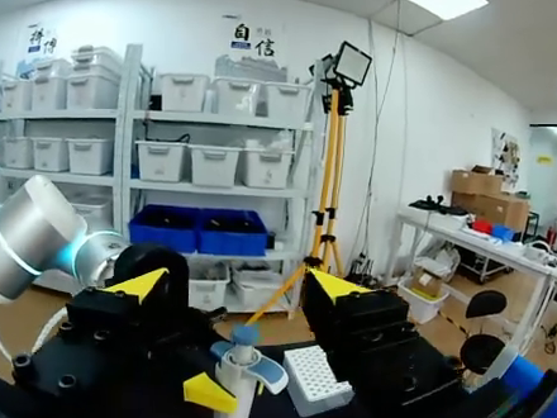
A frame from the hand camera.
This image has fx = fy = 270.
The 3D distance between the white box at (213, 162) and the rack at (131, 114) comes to 57.9 centimetres.
